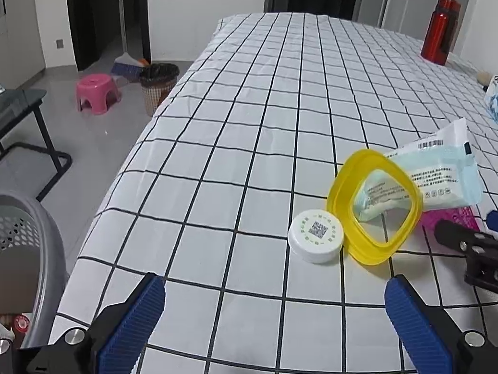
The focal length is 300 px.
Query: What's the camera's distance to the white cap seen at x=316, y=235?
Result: The white cap seen at x=316, y=235 sits 19.8cm from the camera.
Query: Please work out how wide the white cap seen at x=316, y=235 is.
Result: Side to side, the width of the white cap seen at x=316, y=235 is about 3.8cm.
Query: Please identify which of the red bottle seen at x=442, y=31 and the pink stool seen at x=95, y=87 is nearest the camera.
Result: Looking at the red bottle seen at x=442, y=31 and the pink stool seen at x=95, y=87, the camera sits closer to the red bottle.
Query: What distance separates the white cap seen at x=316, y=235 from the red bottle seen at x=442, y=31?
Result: The estimated distance from the red bottle seen at x=442, y=31 to the white cap seen at x=316, y=235 is 68.6cm.
